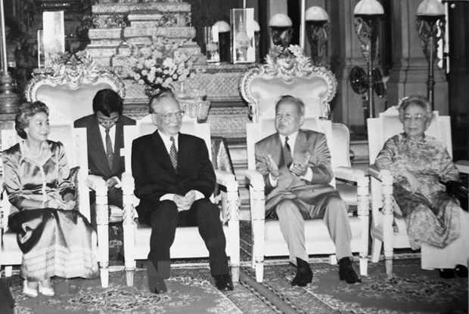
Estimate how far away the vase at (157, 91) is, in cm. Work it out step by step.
Edge pixels: (145, 94), (170, 88)
True size: about 19.8 cm
Size in pixels = sqrt((170 - 145)^2 + (94 - 88)^2) = 26 px
Focal length: about 960 px
Depth = focal length * true size / size in pixels = 960 * 19.8 / 26 = 731.1 cm
